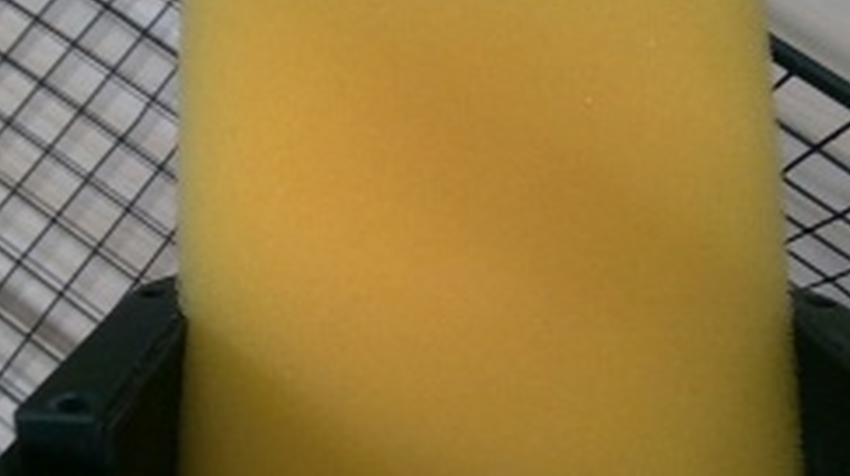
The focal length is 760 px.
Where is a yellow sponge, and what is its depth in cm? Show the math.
Pixel: (494, 463)
Opposite edges: (187, 302), (785, 302)
Size in the image = 785 - 187 = 598 px
Actual size ≈ 6.4 cm
Depth = focal length × actual size / size in the image = 760 × 6.4 / 598 = 8.1 cm
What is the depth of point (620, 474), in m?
0.08
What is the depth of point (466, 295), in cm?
8.0
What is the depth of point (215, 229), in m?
0.08
